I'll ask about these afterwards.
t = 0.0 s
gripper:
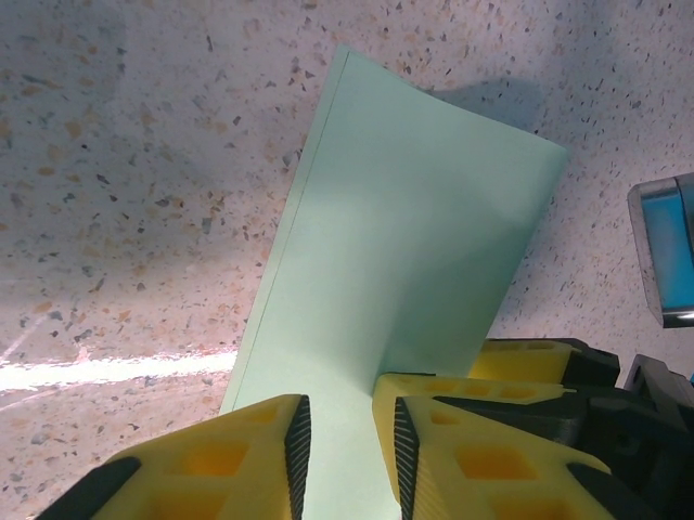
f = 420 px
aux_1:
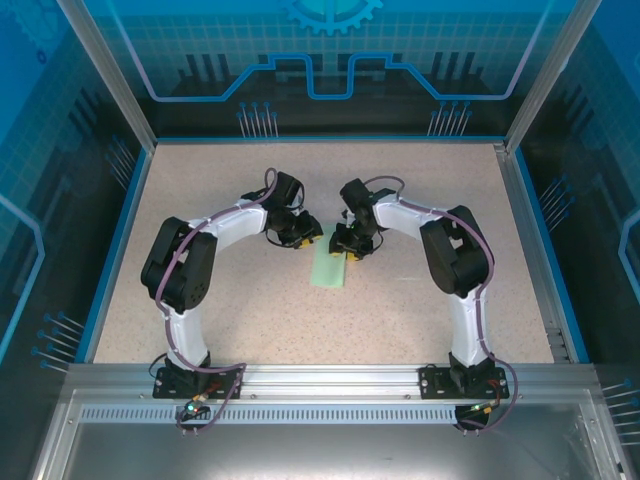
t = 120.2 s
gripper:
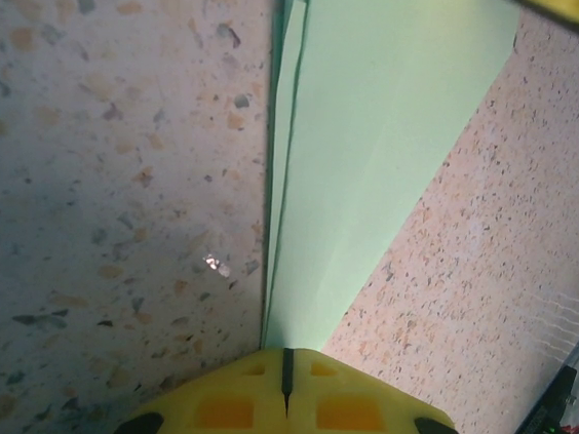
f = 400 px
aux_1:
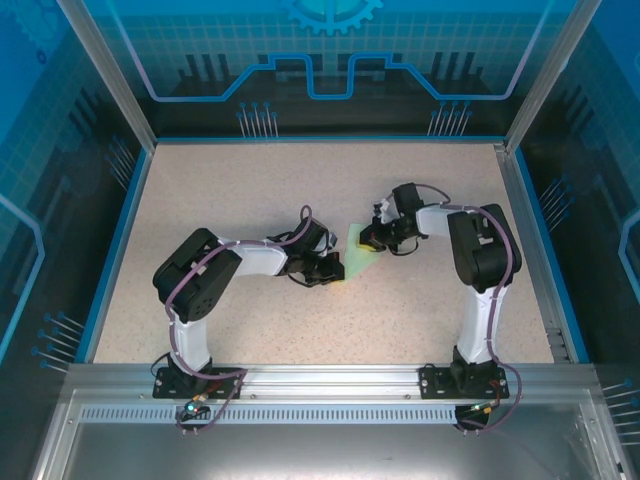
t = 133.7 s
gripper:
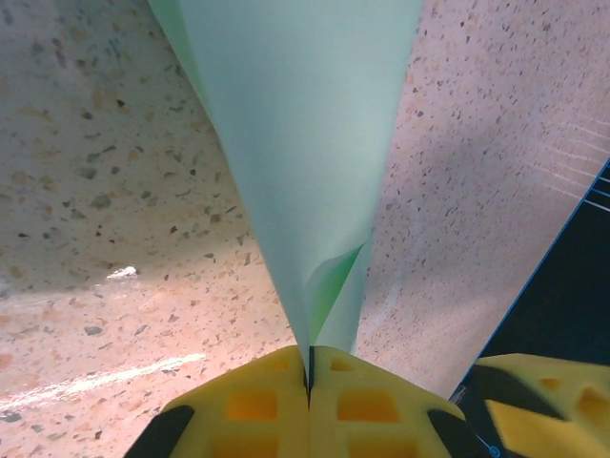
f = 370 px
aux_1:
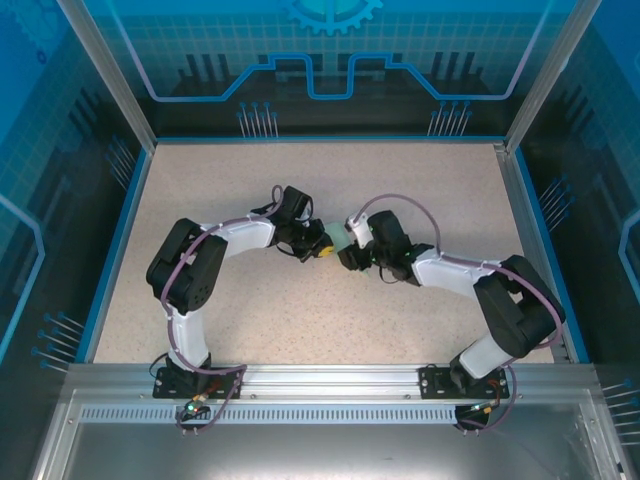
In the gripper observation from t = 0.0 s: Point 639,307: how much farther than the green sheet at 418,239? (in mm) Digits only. 165
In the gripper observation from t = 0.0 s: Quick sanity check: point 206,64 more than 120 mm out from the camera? no
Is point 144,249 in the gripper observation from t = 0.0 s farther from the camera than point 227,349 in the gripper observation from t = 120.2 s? yes
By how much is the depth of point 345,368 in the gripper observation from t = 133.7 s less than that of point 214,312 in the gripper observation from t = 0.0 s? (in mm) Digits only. 43
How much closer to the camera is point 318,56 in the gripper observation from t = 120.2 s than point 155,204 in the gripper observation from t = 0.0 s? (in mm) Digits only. 24
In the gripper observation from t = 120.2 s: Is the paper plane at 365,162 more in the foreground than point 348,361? yes
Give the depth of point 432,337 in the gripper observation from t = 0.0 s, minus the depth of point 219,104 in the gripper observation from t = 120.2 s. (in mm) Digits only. 92
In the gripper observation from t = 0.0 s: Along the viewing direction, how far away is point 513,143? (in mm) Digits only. 141
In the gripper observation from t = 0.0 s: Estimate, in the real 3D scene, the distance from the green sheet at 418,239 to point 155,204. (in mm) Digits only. 82
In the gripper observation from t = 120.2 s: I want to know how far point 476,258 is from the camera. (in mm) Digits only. 162
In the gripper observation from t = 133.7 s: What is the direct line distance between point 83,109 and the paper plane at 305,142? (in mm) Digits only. 57
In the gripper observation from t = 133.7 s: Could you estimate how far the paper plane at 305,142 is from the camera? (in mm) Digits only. 107
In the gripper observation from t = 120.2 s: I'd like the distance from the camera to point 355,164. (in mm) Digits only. 92
